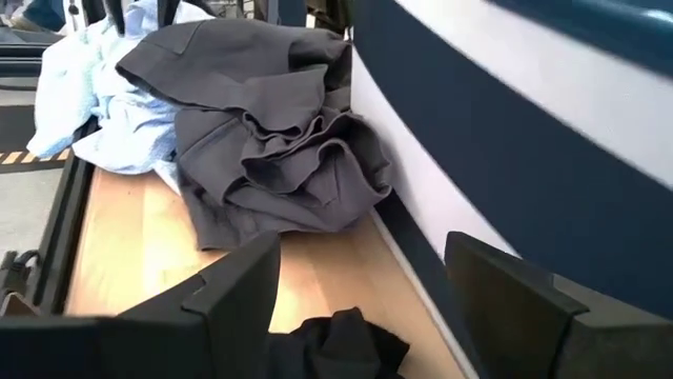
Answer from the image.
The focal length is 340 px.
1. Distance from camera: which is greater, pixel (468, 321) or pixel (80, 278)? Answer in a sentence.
Given pixel (468, 321) and pixel (80, 278), the farther one from the lens is pixel (80, 278).
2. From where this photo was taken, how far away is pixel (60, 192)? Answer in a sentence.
The depth at pixel (60, 192) is 33.8 centimetres.
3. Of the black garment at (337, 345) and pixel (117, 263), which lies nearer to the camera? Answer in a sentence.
The black garment at (337, 345) and pixel (117, 263) differ in depth, and the closer of them is the black garment at (337, 345).
